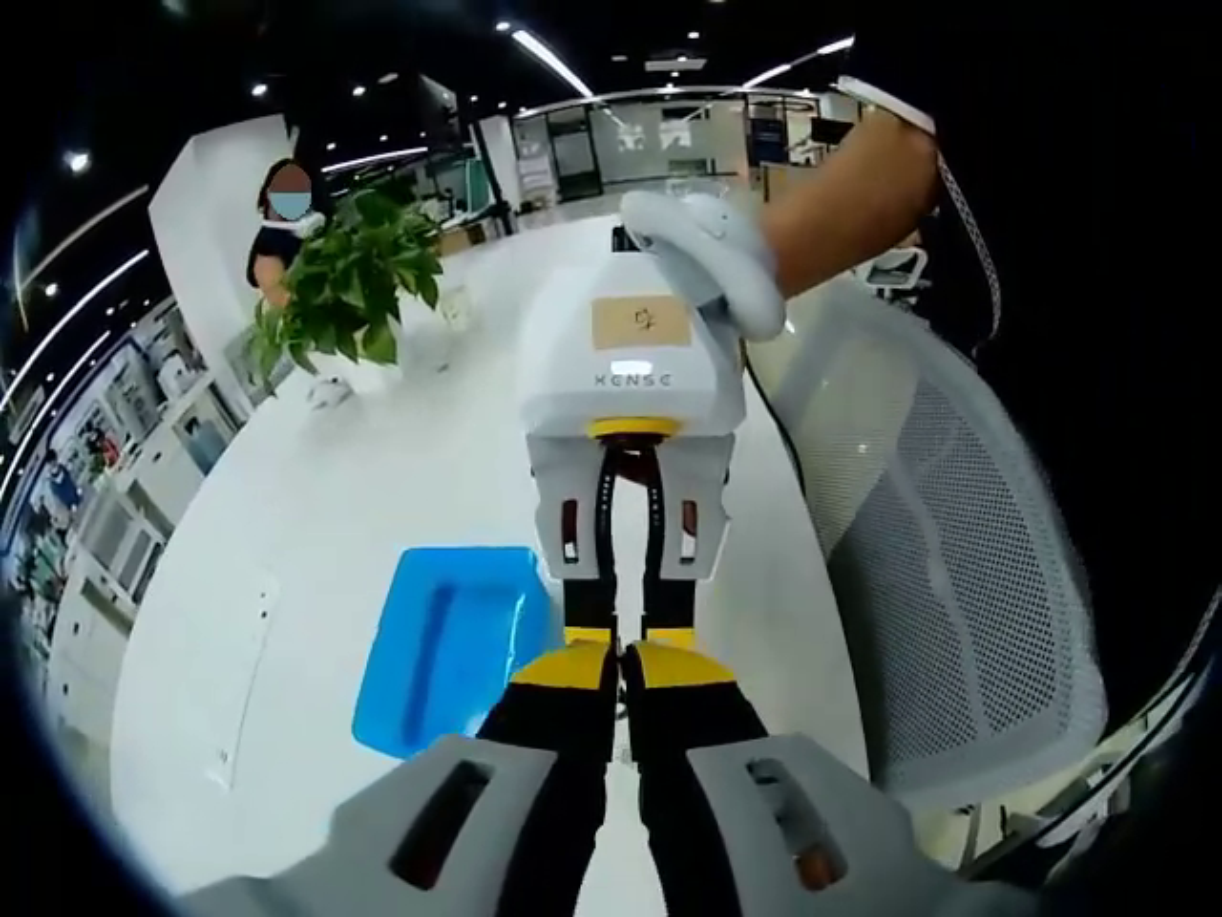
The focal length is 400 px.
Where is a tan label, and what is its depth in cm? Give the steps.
Pixel: (625, 319)
Endpoints: (592, 322), (688, 322)
Apparent span = 688 - 592 = 96 px
Physical span: about 2.4 cm
Distance = focal length * physical span / apparent span = 400 * 2.4 / 96 = 10.0 cm
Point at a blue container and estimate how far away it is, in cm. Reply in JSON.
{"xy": [464, 621], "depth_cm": 29.4}
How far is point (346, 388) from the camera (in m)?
0.642
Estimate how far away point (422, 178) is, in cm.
481.9
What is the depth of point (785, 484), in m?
0.350
